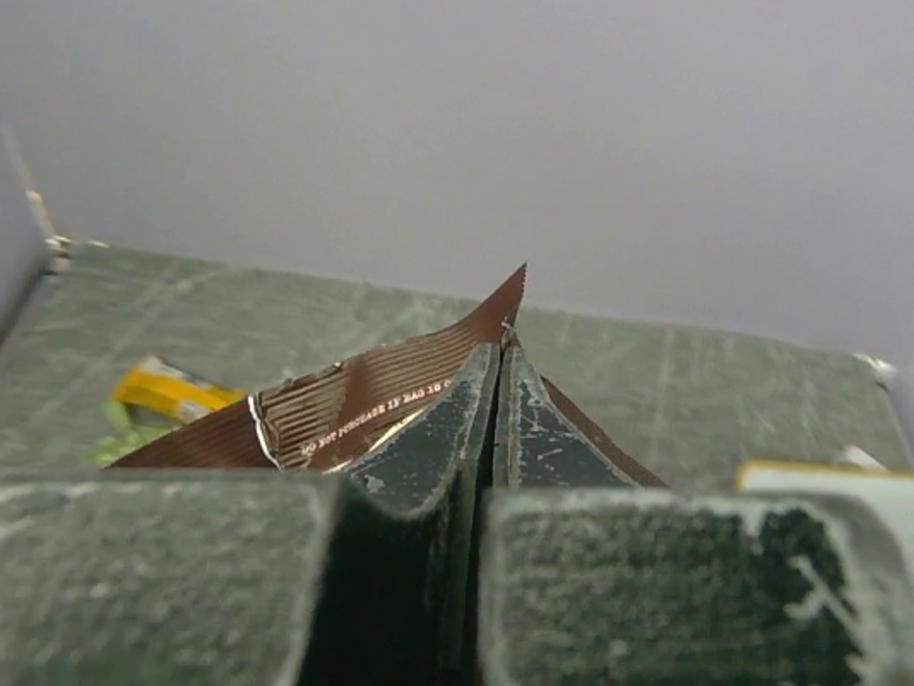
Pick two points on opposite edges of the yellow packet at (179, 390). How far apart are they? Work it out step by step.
True size ≈ 4.5 cm
Edge pixels: (170, 416), (186, 375)
Apparent size = √((186 - 170)² + (416 - 375)²) = 44 px
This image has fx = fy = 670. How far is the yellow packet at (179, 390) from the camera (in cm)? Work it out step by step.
Distance = focal length · true size / apparent size = 670 · 4.5 / 44 = 68.5 cm
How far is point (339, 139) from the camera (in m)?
0.720
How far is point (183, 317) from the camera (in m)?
0.784
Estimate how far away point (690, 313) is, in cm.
95.0
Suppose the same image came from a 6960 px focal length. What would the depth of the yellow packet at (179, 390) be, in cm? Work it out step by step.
Distance = focal length · true size / apparent size = 6960 · 4.5 / 44 = 711.8 cm
